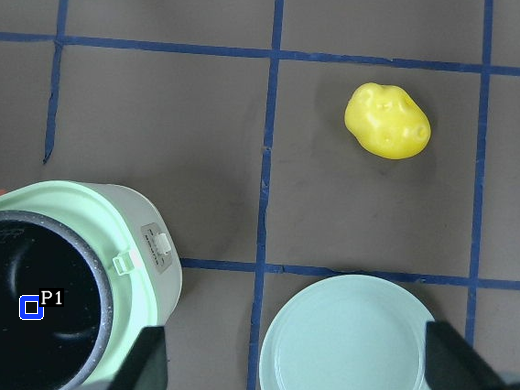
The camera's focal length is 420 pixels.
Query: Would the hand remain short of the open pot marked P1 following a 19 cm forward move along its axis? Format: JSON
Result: {"estimate": true}
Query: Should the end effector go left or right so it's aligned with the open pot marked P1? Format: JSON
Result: {"estimate": "left"}
